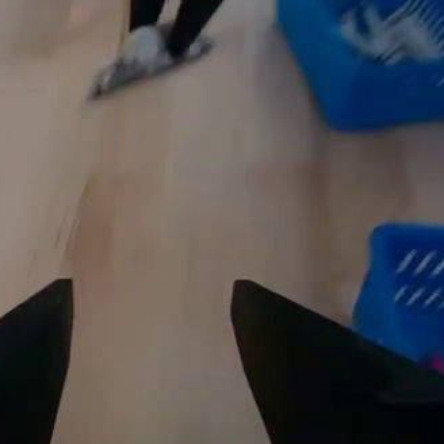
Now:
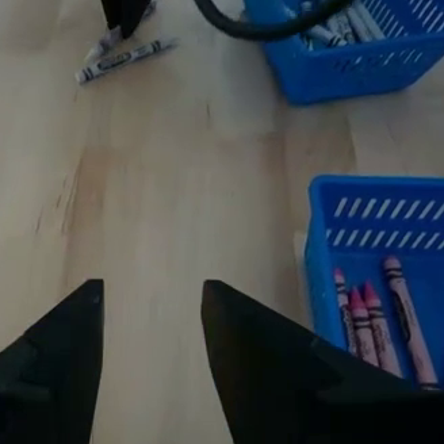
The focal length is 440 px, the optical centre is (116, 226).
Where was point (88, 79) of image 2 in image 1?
[98, 94]
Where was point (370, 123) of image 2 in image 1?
[426, 155]
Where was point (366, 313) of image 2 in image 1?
hidden
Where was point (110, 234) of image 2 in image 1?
[117, 277]
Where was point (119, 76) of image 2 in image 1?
[133, 93]
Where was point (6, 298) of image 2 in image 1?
out of view
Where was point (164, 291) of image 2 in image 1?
[180, 351]
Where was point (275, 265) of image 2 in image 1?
hidden
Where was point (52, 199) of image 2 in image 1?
[51, 231]
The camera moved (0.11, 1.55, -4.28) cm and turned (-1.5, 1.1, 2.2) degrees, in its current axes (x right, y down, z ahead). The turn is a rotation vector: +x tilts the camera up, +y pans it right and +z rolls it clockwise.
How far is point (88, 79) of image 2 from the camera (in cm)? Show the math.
In image 1: (98, 94)
Lens distortion: small
Corrected for the turn = (98, 94) rotated by (1.5, -1.1, -2.2) degrees = (84, 82)
Parallax in x = 84 − 88 = -4 px, too small to triangulate
Estimated depth ≈ 34.5 cm
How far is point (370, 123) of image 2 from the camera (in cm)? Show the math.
In image 1: (426, 155)
Lens distortion: too large to triangulate
Estimated depth ≈ 30.2 cm
